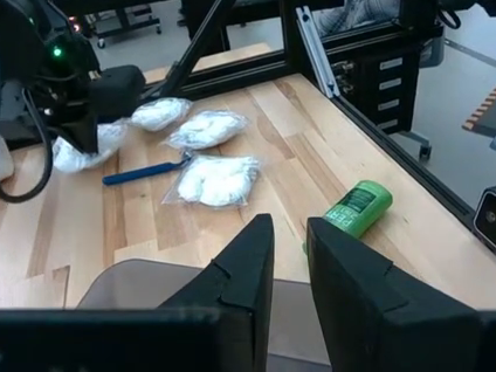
### If you widened the canvas to add room next to the green bottle seen at (364,204) on the side away from the white packet seen at (213,184), which edge would you extend, right or left?
(A) left (B) right
(B) right

### Which side of the photo is the green bottle seen at (364,204) not on, right or left?
(A) right (B) left
(B) left

